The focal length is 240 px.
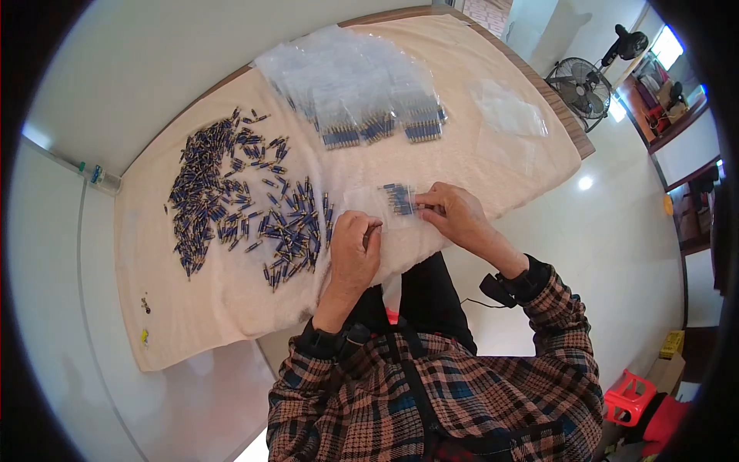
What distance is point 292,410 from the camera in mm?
258

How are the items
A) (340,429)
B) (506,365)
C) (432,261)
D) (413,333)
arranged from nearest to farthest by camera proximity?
(340,429)
(506,365)
(413,333)
(432,261)

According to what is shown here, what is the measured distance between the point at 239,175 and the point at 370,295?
451 mm

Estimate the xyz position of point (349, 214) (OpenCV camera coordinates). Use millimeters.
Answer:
(-29, -30, 337)

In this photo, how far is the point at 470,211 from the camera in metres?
0.294

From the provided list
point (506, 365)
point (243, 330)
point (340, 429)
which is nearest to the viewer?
point (340, 429)

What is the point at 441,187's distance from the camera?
1.110 feet

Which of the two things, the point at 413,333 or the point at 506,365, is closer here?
the point at 506,365

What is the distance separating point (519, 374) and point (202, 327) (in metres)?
0.554

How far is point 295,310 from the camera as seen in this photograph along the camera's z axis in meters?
0.355

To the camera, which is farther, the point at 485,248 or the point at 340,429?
the point at 485,248

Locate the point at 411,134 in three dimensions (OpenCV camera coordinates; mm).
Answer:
(73, -178, 388)

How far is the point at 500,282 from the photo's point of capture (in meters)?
0.316

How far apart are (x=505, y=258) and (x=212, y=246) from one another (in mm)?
496

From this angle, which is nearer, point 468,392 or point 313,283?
point 468,392

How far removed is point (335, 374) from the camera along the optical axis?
424mm

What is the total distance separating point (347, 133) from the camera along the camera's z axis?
1.281 feet

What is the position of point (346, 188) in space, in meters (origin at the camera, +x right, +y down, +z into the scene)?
(-0.038, -0.077, 0.384)

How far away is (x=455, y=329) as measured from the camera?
57.3 cm

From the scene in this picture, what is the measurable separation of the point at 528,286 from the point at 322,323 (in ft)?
0.977

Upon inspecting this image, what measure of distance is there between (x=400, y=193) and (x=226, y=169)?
1.181 feet

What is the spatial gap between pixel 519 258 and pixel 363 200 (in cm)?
25.4

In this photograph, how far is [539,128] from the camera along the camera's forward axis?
373mm
